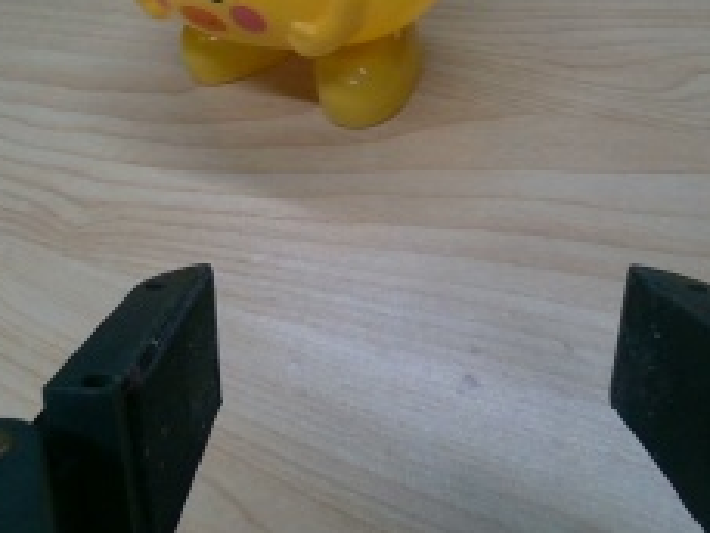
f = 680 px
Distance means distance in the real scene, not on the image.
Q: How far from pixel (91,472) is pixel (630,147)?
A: Approx. 156 mm
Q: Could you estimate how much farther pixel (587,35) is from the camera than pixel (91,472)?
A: Approx. 139 mm
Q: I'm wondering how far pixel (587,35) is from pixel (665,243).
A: Approx. 83 mm
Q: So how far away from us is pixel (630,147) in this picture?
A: Approx. 177 mm
